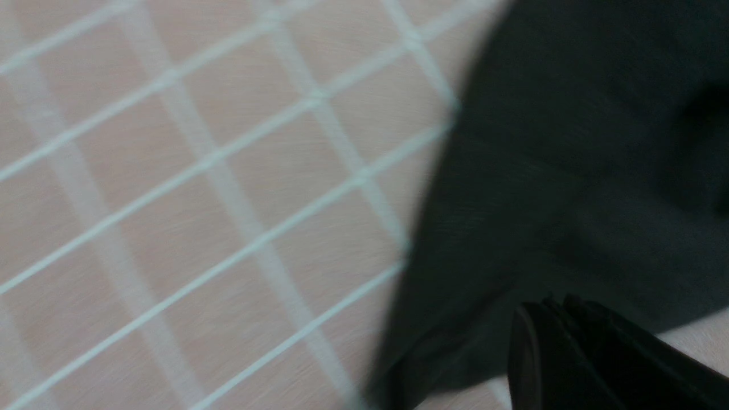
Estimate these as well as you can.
Input: Estimate depth: the point at (536, 41). Answer in cm. Digits only.
Output: 22.4
Input: Checking: how far is the point at (92, 150) from my camera right now (cm)? Digits only.
Output: 21.0
Input: What is the depth value of the point at (57, 377) (cm)? Digits only.
Output: 19.6
Input: Calculate the distance from the point at (216, 206) to the point at (57, 377). Answer in cm. Digits only.
Output: 8.7
